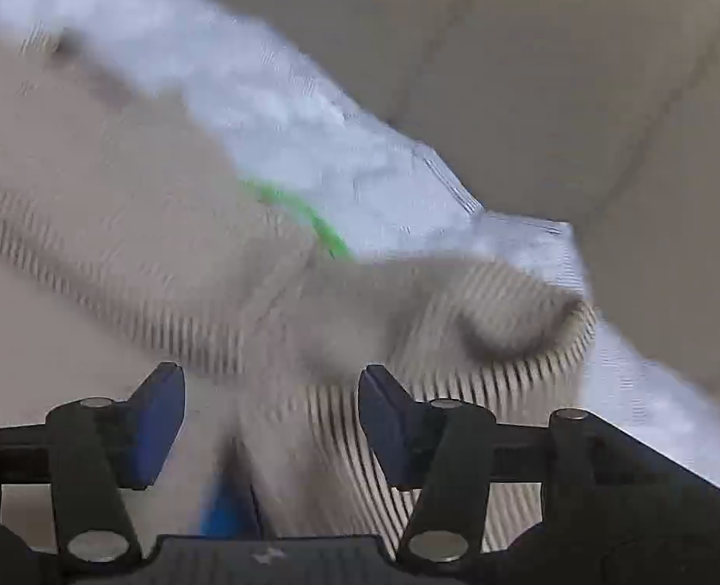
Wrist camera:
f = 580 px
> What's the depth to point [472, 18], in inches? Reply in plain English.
The distance from the camera to point [472, 18] is 16.7 in.
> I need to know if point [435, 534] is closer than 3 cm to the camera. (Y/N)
N.
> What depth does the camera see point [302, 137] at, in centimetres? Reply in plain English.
Along the camera's viewing axis, point [302, 137] is 41.3 cm out.
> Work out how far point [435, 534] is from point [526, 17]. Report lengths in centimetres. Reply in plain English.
The vector from point [435, 534] to point [526, 17] has a length of 43.3 cm.
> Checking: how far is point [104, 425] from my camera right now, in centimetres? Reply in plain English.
Measured from the camera, point [104, 425] is 9.1 cm away.
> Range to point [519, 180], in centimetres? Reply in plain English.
The depth of point [519, 180] is 44.7 cm.
